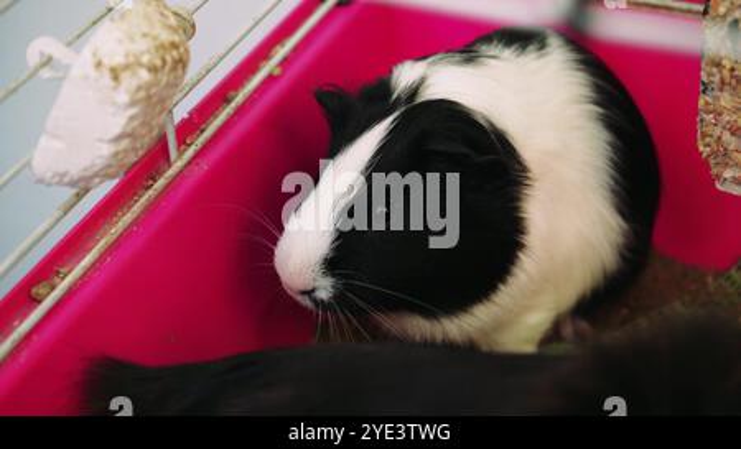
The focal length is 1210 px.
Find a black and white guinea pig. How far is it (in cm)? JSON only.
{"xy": [506, 206], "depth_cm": 52.9}
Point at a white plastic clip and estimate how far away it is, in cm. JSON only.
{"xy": [53, 53], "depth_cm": 44.1}
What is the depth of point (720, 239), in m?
0.655
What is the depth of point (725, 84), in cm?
49.5
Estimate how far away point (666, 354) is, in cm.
39.3
